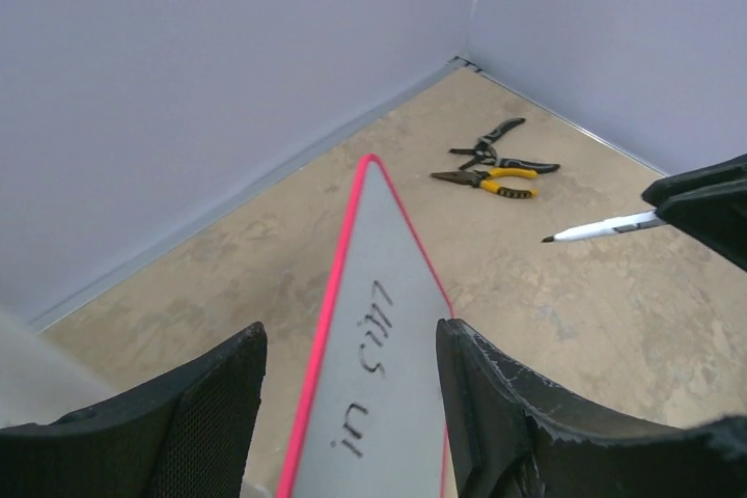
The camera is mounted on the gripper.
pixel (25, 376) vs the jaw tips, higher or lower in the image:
Lower.
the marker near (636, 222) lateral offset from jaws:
6 inches right.
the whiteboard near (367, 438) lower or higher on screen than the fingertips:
Lower.
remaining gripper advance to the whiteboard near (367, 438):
1 inch.
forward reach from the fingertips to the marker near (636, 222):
4 inches.
